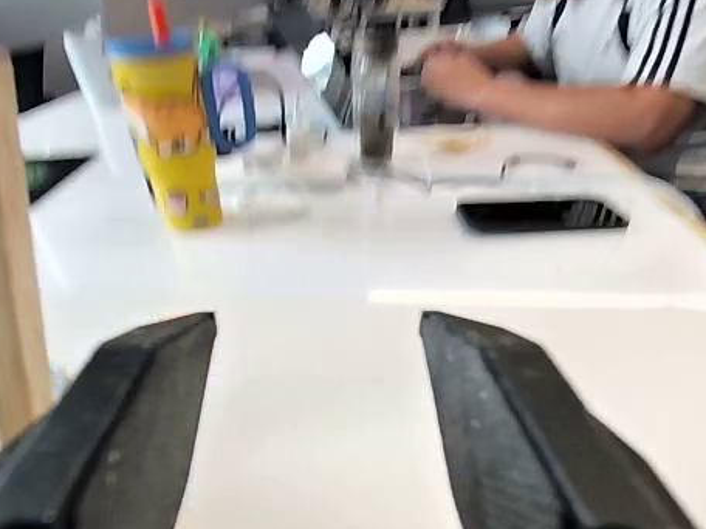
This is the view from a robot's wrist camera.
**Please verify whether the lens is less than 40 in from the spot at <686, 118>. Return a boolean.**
true

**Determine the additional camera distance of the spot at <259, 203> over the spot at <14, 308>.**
Roughly 17.1 in.

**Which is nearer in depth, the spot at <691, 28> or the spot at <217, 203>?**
It looks like the spot at <217, 203> is nearer.

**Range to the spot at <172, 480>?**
About 2.8 in from the camera.

